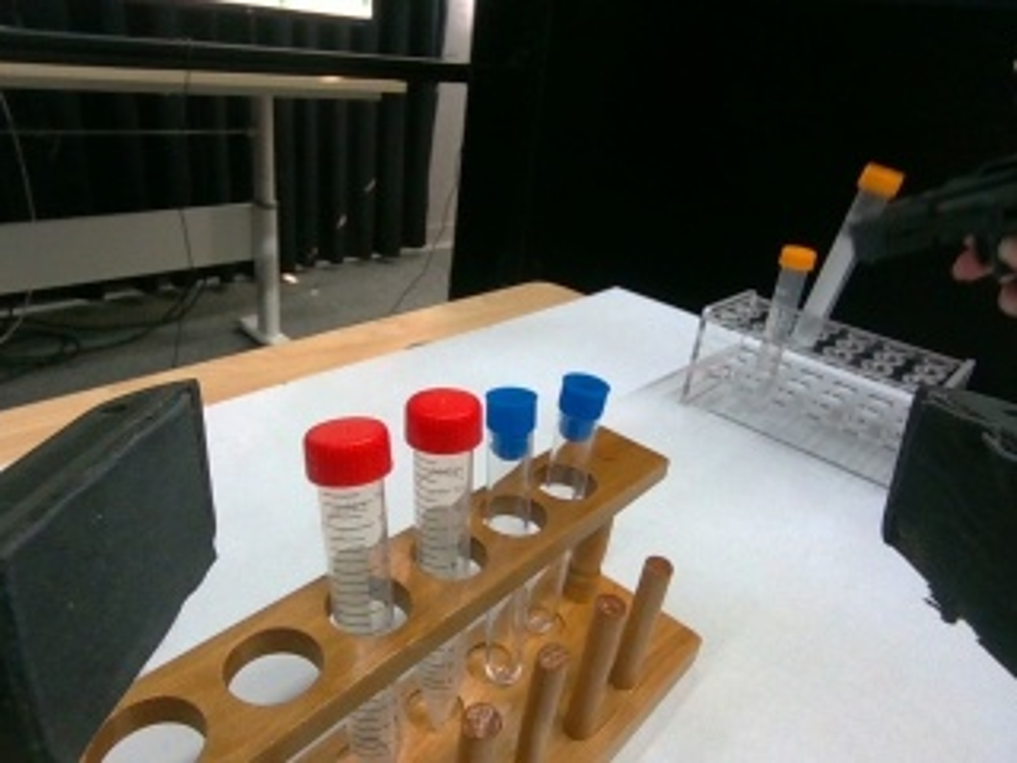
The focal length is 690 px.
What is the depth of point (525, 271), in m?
1.661
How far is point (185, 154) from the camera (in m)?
1.996
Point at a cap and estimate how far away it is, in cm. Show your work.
Pixel: (443, 411)
Opposite edges: (408, 421), (481, 421)
Span in pixels = 481 - 408 = 73 px
True span ≈ 2.0 cm
Depth = focal length * true span / span in pixels = 690 * 2.0 / 73 = 18.9 cm
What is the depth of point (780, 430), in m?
0.473
